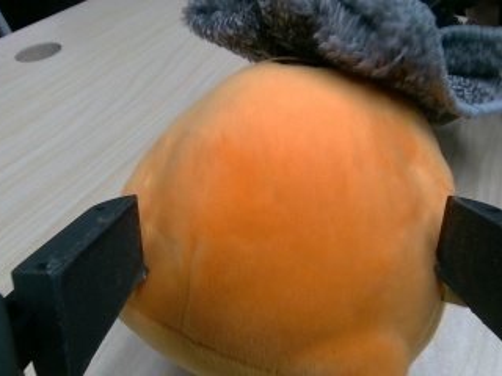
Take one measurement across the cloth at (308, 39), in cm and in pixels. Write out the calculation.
Real size ~ 14.0 cm
Opposite edges: (183, 16), (501, 75)
Size in the image = sqrt((501 - 183)**2 + (75 - 16)**2) = 323 px
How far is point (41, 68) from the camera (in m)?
0.353
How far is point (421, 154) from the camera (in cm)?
9.8
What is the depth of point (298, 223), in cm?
8.2
